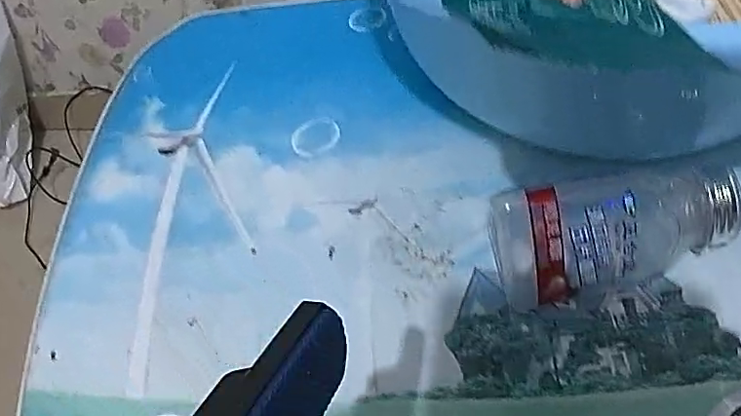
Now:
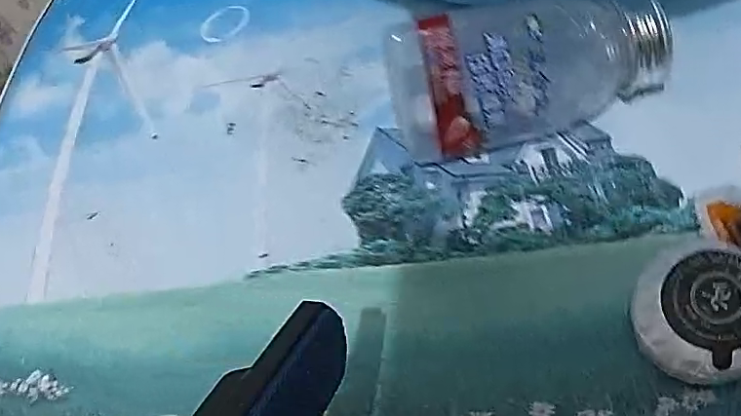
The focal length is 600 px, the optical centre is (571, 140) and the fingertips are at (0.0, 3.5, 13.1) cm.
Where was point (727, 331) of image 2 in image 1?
out of view
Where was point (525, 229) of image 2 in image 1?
[608, 372]
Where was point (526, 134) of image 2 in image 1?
[611, 288]
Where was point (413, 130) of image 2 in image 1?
[512, 277]
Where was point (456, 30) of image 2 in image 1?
[562, 204]
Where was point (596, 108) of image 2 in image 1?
[670, 261]
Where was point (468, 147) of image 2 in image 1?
[561, 298]
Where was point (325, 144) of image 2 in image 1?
[424, 279]
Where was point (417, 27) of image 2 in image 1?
[526, 198]
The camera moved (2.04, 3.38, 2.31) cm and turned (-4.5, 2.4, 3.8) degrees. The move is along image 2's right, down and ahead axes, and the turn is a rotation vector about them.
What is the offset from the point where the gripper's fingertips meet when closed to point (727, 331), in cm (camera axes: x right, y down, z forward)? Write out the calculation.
Match in image 1: out of view, so can't triangulate
Estimated depth ≈ 13.4 cm
Right of the camera ≈ 3.7 cm
Down from the camera ≈ 4.5 cm
From the fingertips = (right, down, depth) − fingertips = (3.7, 4.5, 13.4) − (0.0, 3.5, 13.1) = (3.7, 1.0, 0.3) cm
Would closing now pinch that exact spot? maybe
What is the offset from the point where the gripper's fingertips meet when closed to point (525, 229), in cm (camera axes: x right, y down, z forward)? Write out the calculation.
Match in image 1: (608, 372)
Lens distortion: too large to triangulate
Estimated depth ≈ 15.9 cm
Right of the camera = (x − centre x) × depth / focal length = (525 − 571) × 15.9 / 600 = -1.2 cm
Down from the camera = (y − centre y) × depth / focal length = (229 − 140) × 15.9 / 600 = 2.4 cm
From the fingertips = (right, down, depth) − fingertips = (-1.2, 2.4, 15.9) − (0.0, 3.5, 13.1) = (-1.2, -1.1, 2.8) cm
Would closing now pinch that exact spot? no
